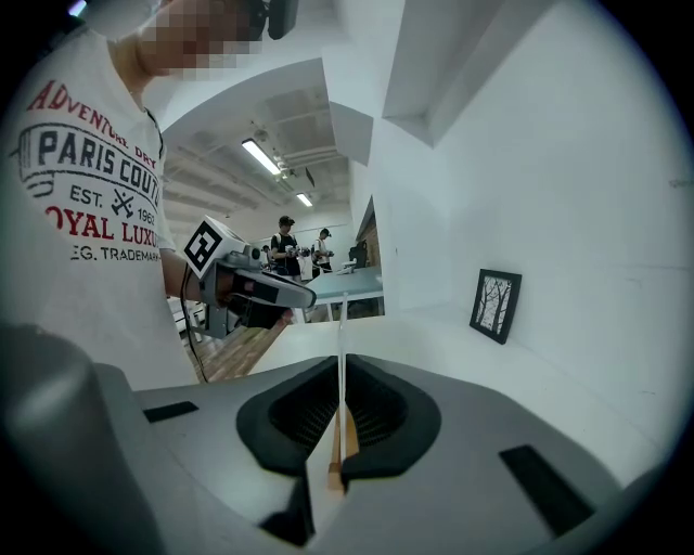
Would you say the spot at (229,185) or the spot at (264,134) is farther from the camera? spot at (229,185)
What's the camera's distance to the spot at (234,179)? (Unit: meters) Number only. 2.98
How far from the spot at (369,310) is the spot at (420,234)? (Unit: meters) Number only. 2.22
Which lies at a shorter distance from the camera: the spot at (420,234) or the spot at (369,310)? spot at (420,234)
Check whether the distance from the camera to the spot at (408,263) is below 0.26 metres. (Y/N) N.
What's the depth of the spot at (247,169) in this frame? (Unit: meters) Number only. 2.91
need distance the spot at (408,263) to the spot at (229,185)
(Unit: meters) Number only. 4.51
How far does the spot at (247,169) sit from the spot at (234,179)? (Unit: meters) Number only. 0.40
